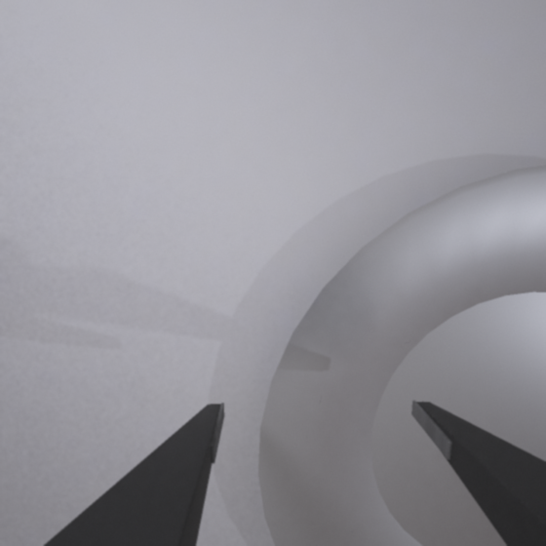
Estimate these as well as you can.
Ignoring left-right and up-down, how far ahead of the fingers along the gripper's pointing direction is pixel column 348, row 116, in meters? Approx. 0.033 meters
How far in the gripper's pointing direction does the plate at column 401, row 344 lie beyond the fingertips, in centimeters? Approx. 2.7 centimeters
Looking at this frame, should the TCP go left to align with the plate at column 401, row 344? No
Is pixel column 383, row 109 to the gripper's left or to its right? Right
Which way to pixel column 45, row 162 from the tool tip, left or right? Left
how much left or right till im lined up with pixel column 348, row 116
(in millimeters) 16 millimeters to the right
